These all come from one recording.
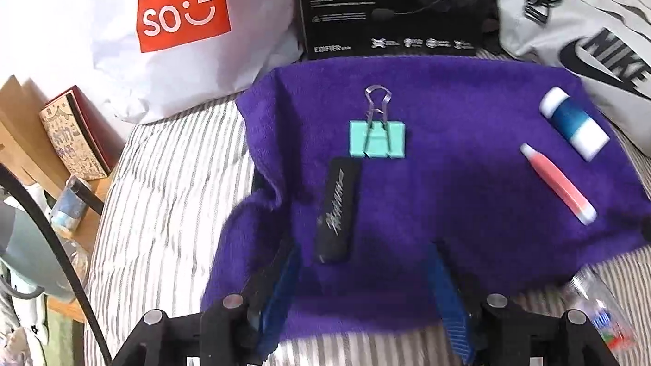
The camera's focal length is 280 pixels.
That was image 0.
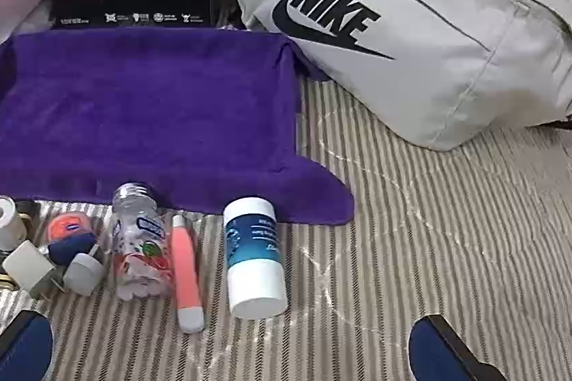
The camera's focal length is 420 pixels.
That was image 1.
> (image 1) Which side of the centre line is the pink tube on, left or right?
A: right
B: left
B
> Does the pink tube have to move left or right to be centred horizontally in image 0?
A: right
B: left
B
